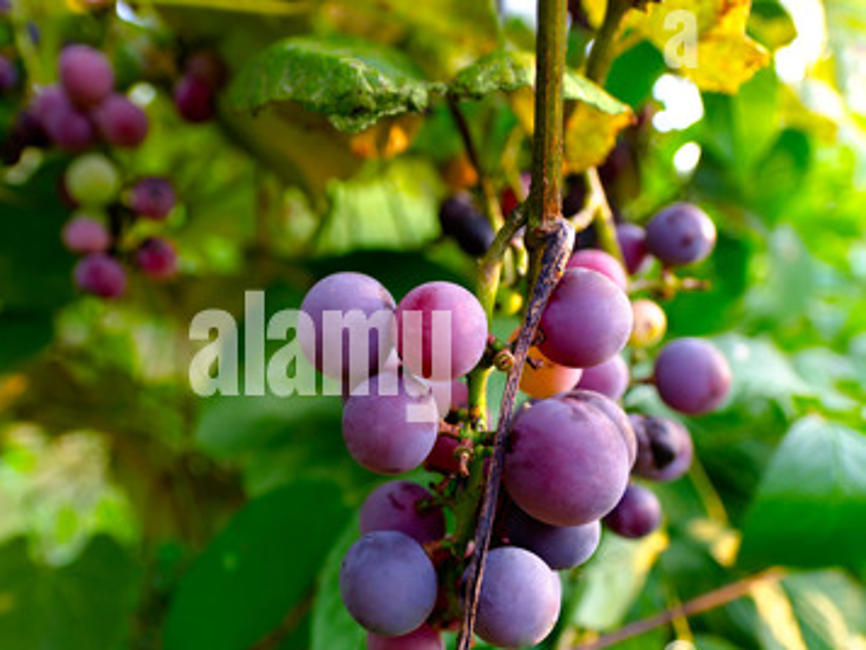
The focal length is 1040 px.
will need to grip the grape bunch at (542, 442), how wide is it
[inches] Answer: Close to 2.3in.
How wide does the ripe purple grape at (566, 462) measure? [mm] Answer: roughly 18mm
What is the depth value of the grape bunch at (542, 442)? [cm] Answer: I'd estimate 14.3cm.
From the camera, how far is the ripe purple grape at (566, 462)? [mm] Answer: Estimated at 142mm.
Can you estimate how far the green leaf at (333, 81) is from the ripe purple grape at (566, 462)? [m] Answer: The distance is about 0.075m.
